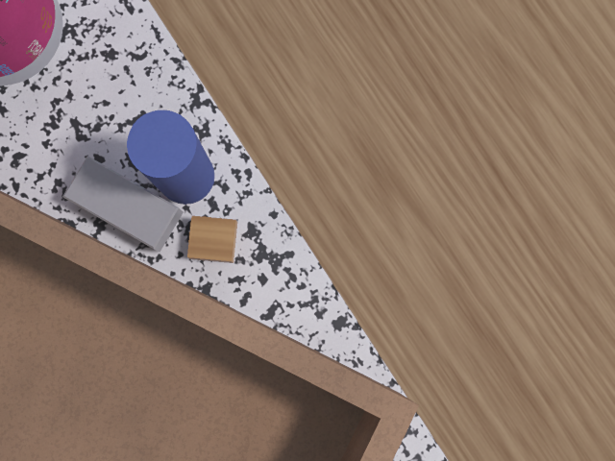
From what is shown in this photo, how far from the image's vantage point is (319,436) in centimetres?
44.2

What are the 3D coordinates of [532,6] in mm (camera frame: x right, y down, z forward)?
(325, -324, 1249)

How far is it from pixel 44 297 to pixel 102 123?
9.7 centimetres

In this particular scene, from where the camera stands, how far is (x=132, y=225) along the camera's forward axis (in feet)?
1.434

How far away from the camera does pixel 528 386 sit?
46.74 inches

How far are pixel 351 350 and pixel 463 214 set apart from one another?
0.793 m

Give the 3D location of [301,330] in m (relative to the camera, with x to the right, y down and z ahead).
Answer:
(-0.003, 0.052, 0.451)

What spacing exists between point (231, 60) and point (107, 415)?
863 millimetres

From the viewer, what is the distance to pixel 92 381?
0.444 meters

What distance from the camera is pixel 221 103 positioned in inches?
48.41

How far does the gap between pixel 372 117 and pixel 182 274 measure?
2.664 ft

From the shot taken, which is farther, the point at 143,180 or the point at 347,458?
the point at 143,180

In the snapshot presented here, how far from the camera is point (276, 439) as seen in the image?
1.448 ft

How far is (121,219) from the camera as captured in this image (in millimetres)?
437

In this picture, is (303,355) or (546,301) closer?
(303,355)

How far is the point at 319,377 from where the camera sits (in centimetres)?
37.4

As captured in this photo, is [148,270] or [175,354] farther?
[175,354]
